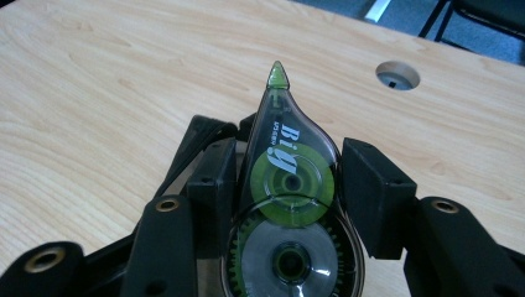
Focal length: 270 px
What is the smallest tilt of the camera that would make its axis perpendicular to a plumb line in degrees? approx. 57°
